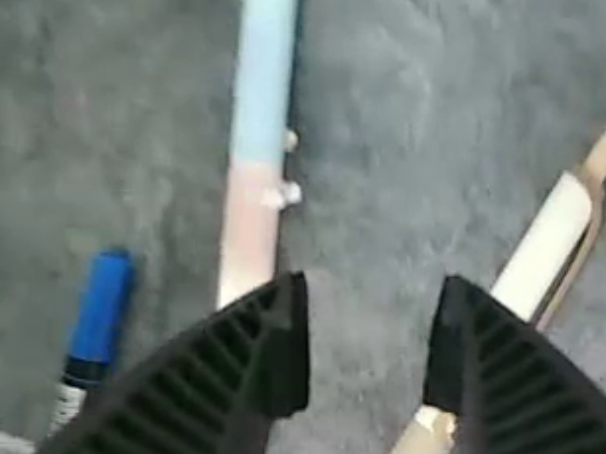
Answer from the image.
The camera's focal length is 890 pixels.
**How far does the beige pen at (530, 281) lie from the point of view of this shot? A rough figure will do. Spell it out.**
twenty centimetres

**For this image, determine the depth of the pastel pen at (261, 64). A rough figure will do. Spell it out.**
twenty-one centimetres

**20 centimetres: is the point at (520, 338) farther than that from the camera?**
nope

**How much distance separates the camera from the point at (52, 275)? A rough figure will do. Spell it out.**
twenty-three centimetres

